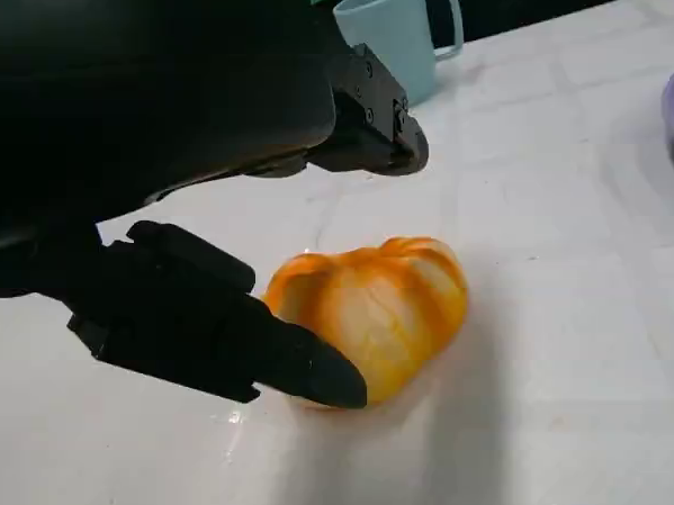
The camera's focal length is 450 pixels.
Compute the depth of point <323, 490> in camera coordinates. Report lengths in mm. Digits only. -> 181
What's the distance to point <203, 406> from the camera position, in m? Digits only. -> 0.238
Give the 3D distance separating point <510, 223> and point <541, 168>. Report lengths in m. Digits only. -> 0.059
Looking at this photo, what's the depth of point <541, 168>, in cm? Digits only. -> 29.4
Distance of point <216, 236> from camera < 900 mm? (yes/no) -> Yes.
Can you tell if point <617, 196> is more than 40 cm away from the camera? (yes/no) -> No.
